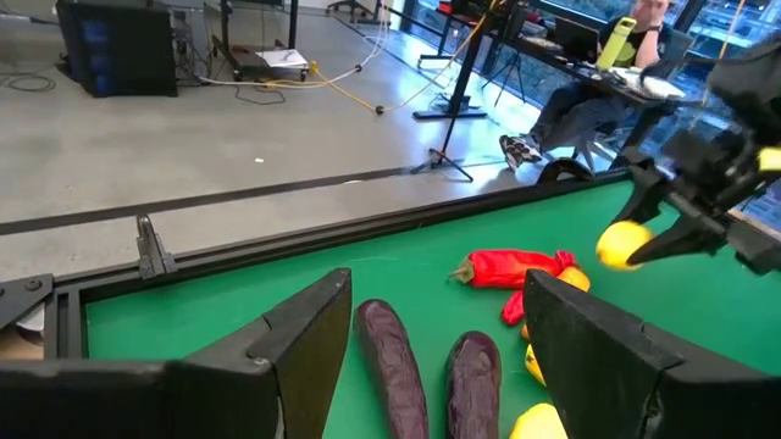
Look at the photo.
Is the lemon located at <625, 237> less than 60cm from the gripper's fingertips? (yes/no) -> yes
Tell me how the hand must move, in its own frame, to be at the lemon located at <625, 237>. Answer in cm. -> right 22.2, down 9.3, forward 27.1
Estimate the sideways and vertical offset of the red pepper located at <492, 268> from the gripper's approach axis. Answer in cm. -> right 8.7, down 12.3
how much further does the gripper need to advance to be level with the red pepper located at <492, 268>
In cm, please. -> 26.1
